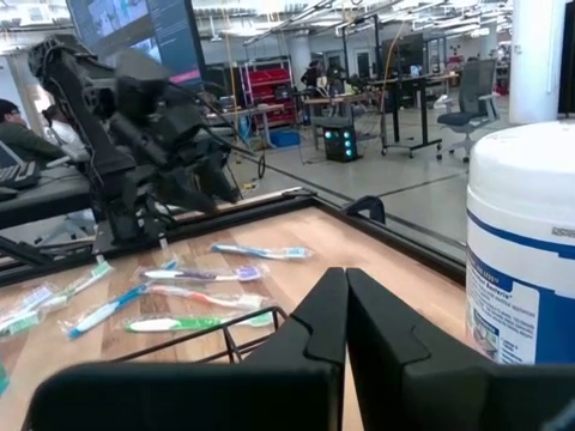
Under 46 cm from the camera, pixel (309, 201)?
No.
